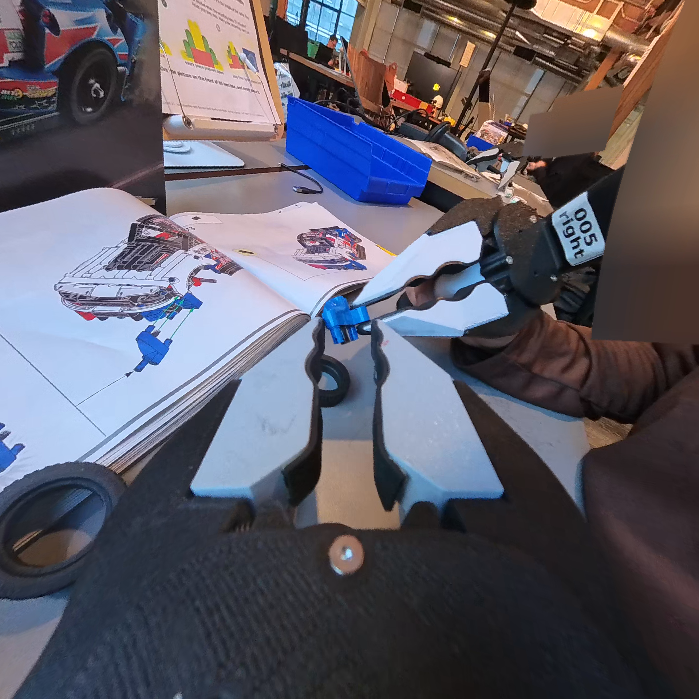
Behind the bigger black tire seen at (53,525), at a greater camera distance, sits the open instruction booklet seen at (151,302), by 6 centimeters.
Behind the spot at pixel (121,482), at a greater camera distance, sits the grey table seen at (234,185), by 33 centimeters.
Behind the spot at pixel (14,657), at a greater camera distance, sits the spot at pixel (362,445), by 10 centimeters.
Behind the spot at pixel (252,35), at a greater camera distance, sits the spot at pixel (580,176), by 188 centimeters.
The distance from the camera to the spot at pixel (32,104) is 20 centimeters.
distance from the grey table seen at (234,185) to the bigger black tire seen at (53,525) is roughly 47 centimeters
